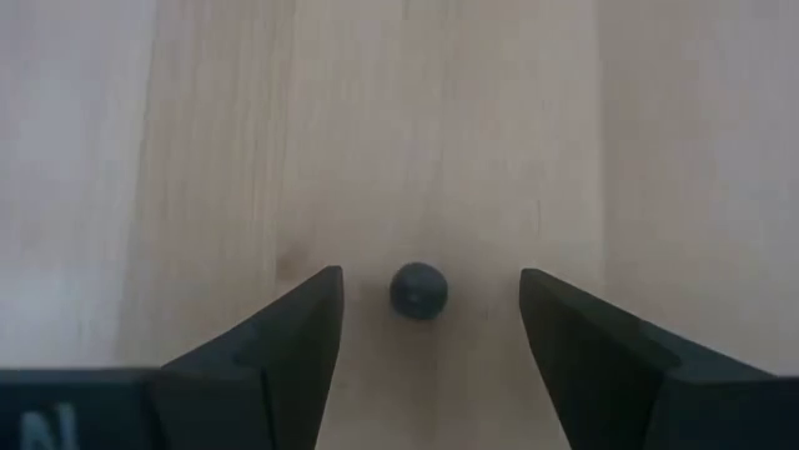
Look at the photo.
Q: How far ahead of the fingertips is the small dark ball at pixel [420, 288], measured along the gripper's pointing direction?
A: 0.6cm
